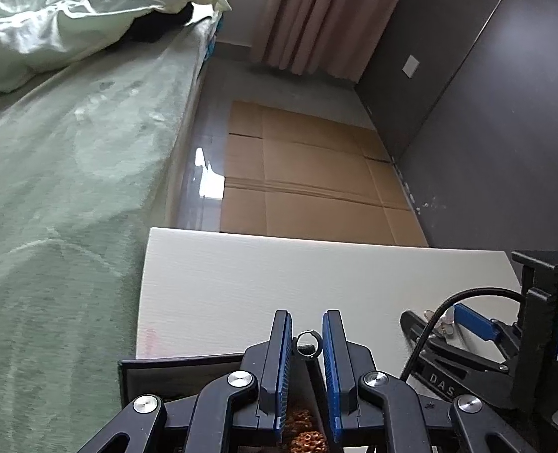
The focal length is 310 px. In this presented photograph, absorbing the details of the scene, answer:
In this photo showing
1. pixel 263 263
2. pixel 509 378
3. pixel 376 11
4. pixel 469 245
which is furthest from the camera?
pixel 376 11

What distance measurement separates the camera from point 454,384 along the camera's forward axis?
137 millimetres

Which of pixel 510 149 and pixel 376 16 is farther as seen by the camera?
pixel 376 16

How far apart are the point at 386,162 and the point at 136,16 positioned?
1056 millimetres

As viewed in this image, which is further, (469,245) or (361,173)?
(361,173)

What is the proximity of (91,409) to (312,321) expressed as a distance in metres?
0.173

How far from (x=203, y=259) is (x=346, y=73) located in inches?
60.60

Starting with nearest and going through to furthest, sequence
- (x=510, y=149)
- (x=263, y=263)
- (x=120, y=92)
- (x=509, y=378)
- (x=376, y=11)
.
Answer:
1. (x=509, y=378)
2. (x=263, y=263)
3. (x=120, y=92)
4. (x=510, y=149)
5. (x=376, y=11)

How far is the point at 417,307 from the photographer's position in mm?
254

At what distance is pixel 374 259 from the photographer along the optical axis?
0.912 feet

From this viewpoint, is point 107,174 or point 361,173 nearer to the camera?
point 107,174

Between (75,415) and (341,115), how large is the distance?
142.2cm

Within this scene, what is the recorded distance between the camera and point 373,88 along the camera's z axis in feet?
4.506

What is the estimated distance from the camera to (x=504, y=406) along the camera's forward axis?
0.107 metres

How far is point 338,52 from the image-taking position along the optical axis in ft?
4.409

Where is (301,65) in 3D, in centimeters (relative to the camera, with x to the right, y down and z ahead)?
(9.7, -79.2, 135.7)

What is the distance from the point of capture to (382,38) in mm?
1285

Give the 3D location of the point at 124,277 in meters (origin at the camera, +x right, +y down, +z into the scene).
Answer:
(-0.119, 0.037, 0.212)

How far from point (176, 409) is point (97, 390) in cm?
13.7

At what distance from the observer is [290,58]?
133.9 centimetres

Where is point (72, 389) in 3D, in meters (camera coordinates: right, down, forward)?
(-0.137, 0.102, 0.145)

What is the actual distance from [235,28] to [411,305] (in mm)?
1531

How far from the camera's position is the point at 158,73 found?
403mm
